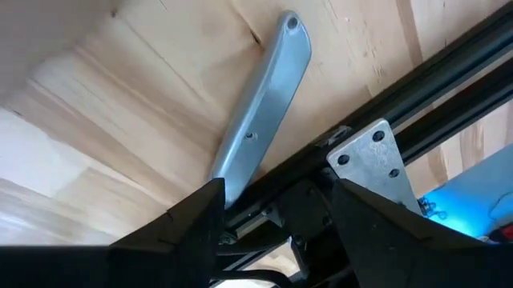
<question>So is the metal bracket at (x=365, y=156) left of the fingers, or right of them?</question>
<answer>right</answer>
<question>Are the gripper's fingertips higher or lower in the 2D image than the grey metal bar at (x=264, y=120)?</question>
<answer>lower</answer>
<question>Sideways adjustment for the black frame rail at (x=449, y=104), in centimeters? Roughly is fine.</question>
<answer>right 15 cm</answer>
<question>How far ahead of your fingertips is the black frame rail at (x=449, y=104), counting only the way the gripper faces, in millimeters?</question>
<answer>~116 mm</answer>
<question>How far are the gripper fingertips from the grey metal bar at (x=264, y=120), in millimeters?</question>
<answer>~75 mm</answer>
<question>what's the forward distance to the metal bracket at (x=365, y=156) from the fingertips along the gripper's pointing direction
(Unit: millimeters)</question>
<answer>~89 mm</answer>
